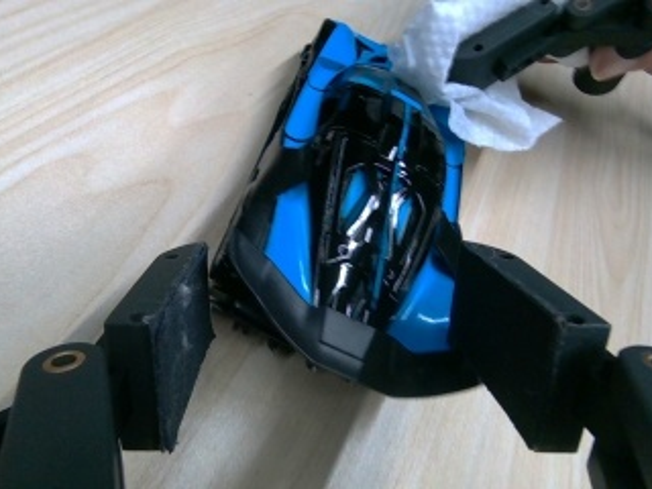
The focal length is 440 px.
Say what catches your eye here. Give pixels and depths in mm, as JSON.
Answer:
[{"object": "car", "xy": [359, 214], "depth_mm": 98}]

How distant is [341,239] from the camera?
9.4 centimetres

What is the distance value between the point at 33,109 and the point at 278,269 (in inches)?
3.69

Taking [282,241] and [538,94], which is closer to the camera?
[282,241]

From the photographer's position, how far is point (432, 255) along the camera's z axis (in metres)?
0.104

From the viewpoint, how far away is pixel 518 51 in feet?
0.511

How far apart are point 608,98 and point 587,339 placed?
1.002 ft

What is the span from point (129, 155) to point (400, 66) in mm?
92

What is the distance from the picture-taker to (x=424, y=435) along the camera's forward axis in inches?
4.95

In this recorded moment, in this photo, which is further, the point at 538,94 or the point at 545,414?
the point at 538,94

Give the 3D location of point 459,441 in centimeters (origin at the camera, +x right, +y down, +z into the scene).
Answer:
(3.8, 5.7, 13.0)

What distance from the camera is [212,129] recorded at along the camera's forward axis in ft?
0.479

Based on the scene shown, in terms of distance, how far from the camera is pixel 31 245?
0.338 ft

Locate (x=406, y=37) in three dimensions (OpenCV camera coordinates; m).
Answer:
(0.026, -0.067, 0.146)

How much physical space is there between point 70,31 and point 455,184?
0.134m

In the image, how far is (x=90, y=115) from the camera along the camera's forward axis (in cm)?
12.8

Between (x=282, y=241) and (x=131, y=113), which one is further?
(x=131, y=113)

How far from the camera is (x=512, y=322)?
77 mm
